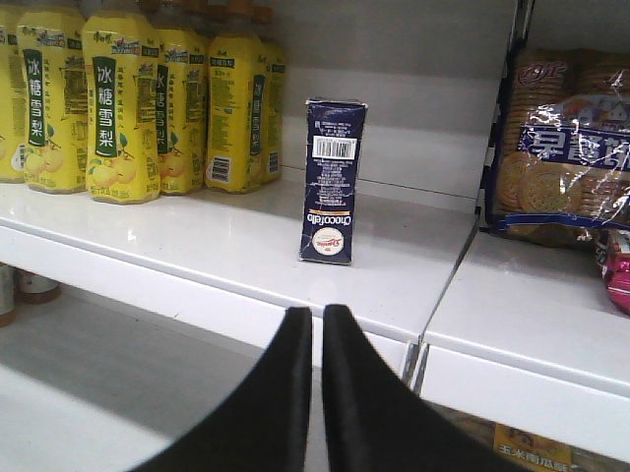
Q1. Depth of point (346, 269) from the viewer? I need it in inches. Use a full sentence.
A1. Point (346, 269) sits 14.5 inches from the camera.

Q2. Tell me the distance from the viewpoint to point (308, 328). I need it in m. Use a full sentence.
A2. The depth of point (308, 328) is 0.104 metres.

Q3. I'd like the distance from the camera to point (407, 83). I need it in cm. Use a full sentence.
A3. Relative to the camera, point (407, 83) sits at a depth of 58.1 centimetres.

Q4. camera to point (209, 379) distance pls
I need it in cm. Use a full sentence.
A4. Along the camera's viewing axis, point (209, 379) is 71.8 centimetres out.

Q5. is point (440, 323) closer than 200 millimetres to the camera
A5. No.

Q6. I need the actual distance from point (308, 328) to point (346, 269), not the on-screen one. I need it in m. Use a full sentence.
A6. The Euclidean distance from point (308, 328) to point (346, 269) measures 0.266 metres.

